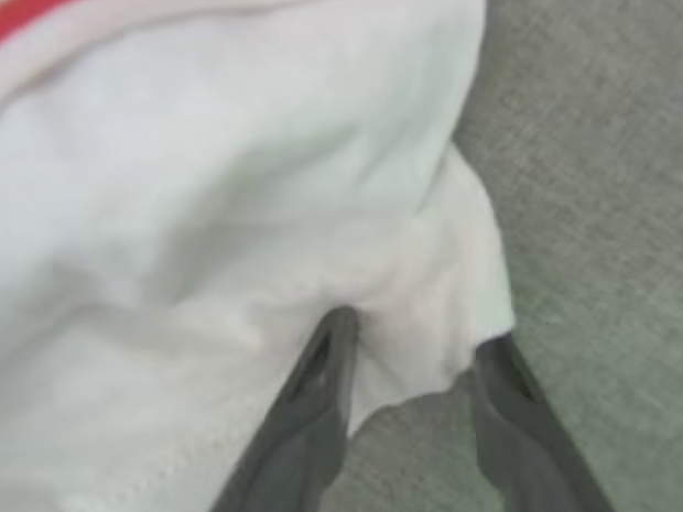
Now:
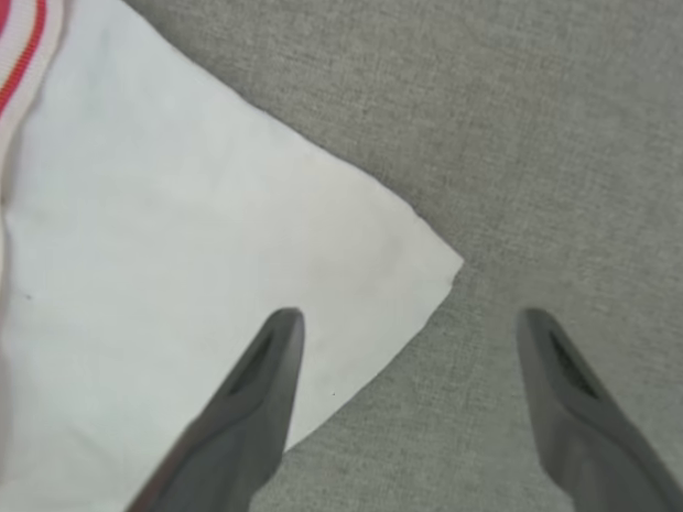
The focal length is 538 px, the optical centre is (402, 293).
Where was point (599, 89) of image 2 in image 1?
out of view
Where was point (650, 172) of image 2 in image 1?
out of view
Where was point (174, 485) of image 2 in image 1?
on the gripper
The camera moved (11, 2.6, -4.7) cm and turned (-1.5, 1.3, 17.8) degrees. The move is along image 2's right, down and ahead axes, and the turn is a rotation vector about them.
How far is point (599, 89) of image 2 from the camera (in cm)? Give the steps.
Same point in image 1: out of view, so can't triangulate
Depth ≈ 15.6 cm
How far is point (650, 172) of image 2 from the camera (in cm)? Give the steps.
Same point in image 1: out of view, so can't triangulate
Depth ≈ 16.2 cm
